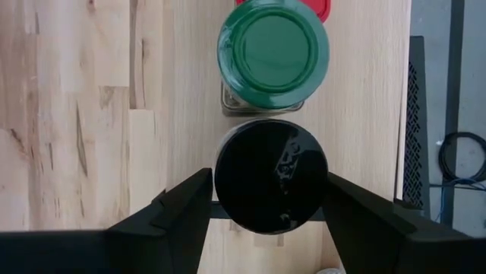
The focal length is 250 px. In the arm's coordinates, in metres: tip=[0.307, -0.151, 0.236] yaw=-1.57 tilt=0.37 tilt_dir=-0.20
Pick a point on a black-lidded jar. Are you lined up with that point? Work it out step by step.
Black-lidded jar: pixel (271, 174)
Spot straight below the gripper: (267, 181)
Gap right in the image ≈ -0.001 m
Gap up in the image ≈ 0.005 m
Image right, in the arm's axes = (cos(yaw), sin(yaw)) = (cos(-1.57), sin(-1.57)) = (0.001, -1.000)
Image up, in the arm's axes = (-sin(yaw), cos(yaw)) = (1.000, 0.001)
Move = gap right × image right + gap up × image up = -0.001 × (0.001, -1.000) + 0.005 × (1.000, 0.001) = (0.005, 0.001) m
New position = tip + move = (0.307, -0.151) + (0.005, 0.001) = (0.312, -0.150) m
Distance to move = √(0.005² + 0.001²) = 0.005 m
Lined up (within 0.02 m)? 0.005 < 0.02, so yes
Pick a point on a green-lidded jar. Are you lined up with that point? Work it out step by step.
Green-lidded jar: pixel (273, 51)
Spot straight below the gripper: (267, 181)
Gap right in the image ≈ 0.000 m
Gap up in the image ≈ 0.053 m
Image right, in the arm's axes = (cos(yaw), sin(yaw)) = (cos(-1.57), sin(-1.57)) = (0.001, -1.000)
Image up, in the arm's axes = (-sin(yaw), cos(yaw)) = (1.000, 0.001)
Move = gap right × image right + gap up × image up = 0.000 × (0.001, -1.000) + 0.053 × (1.000, 0.001) = (0.053, 0.000) m
New position = tip + move = (0.307, -0.151) + (0.053, 0.000) = (0.360, -0.151) m
Distance to move = √(0.053² + 0.000²) = 0.053 m
Lined up (within 0.02 m)? 0.053 ≥ 0.02, so no
